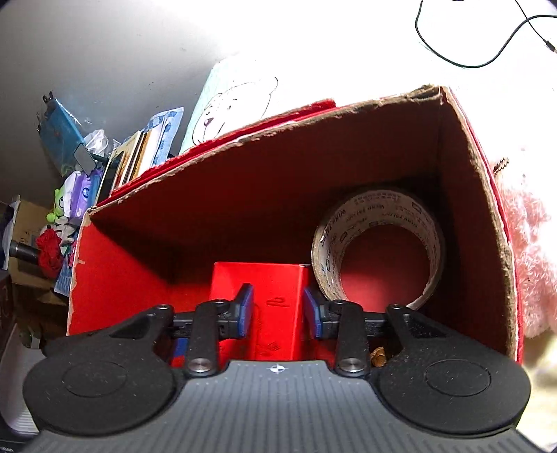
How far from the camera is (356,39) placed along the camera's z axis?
0.284 meters

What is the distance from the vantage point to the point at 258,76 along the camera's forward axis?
0.348m

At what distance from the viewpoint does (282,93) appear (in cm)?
30.7

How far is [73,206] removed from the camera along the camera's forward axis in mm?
493

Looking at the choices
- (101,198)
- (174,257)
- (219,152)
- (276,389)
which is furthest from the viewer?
(101,198)

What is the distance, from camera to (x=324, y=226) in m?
0.152

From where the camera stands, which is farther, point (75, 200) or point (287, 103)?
point (75, 200)

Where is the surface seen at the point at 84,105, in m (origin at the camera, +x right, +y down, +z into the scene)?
(-0.512, -0.316, 0.482)

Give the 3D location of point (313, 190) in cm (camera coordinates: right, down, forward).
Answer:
(2.1, -2.1, 15.4)

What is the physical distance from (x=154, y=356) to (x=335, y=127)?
107mm

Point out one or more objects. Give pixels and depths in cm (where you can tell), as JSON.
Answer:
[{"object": "pink fluffy fabric", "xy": [528, 244]}, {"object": "blue pouch", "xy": [61, 128]}, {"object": "green plush toy", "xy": [59, 205], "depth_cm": 61.5}]

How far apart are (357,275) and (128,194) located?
170 millimetres

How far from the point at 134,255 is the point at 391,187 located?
8.76 inches

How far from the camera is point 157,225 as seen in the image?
0.204m

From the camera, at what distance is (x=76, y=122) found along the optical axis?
0.486 metres

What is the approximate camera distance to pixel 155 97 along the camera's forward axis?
1.646 ft

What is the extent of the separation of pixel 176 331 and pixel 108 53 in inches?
23.04

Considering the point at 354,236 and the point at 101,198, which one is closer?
the point at 354,236
